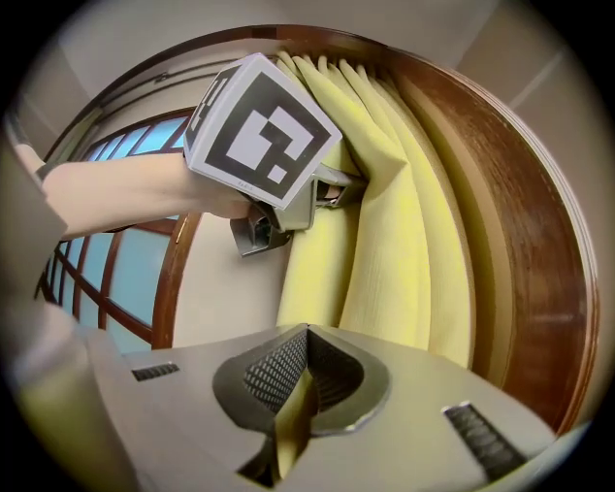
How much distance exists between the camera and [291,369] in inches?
3.08

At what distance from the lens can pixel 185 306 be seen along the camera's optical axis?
0.219m

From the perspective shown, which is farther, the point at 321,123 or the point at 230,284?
the point at 230,284

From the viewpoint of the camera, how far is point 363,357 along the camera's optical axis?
0.059m

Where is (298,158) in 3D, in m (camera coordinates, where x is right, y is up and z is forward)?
(-0.006, 0.058, 0.089)

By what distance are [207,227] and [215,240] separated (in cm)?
4.4

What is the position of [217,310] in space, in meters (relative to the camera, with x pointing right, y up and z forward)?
(-0.151, -0.108, 0.212)

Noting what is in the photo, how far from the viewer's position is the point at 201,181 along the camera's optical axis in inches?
3.88

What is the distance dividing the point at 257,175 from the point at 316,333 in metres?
0.109

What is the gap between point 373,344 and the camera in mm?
69

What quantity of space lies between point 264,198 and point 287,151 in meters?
0.035

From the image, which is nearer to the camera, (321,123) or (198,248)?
(321,123)

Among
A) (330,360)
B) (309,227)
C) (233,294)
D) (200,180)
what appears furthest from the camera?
(233,294)

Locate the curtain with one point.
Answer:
(385, 241)

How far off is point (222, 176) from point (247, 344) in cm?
9.8

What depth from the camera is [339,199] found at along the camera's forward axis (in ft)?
0.482

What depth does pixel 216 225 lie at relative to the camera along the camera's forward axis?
0.268m

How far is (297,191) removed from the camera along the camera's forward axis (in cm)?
10.6
